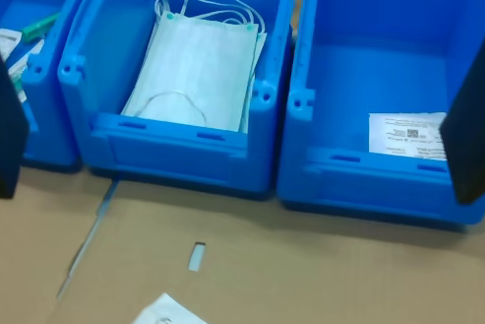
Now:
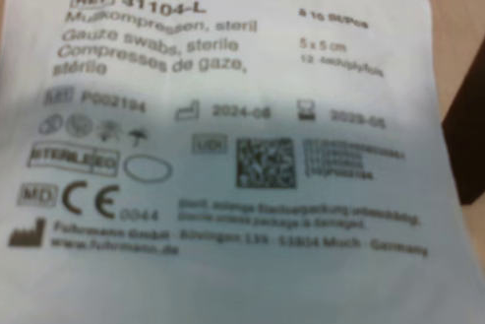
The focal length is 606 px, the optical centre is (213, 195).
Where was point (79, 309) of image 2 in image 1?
out of view
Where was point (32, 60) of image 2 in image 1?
out of view
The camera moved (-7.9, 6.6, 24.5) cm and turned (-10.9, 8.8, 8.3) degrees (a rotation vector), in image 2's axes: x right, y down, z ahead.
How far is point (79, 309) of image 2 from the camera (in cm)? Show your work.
Same point in image 1: out of view, so can't triangulate
Depth by eye ≈ 8.0 cm
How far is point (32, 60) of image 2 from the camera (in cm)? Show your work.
Same point in image 1: out of view, so can't triangulate
Depth by eye ≈ 9.9 cm
